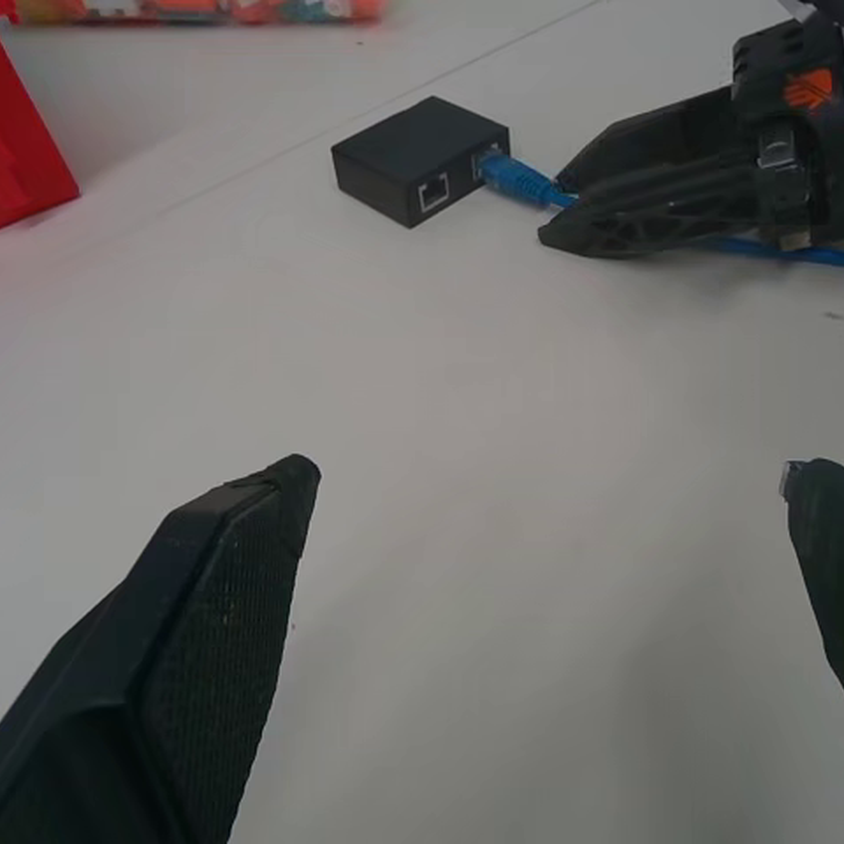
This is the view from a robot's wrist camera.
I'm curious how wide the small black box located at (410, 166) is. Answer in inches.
2.5 inches

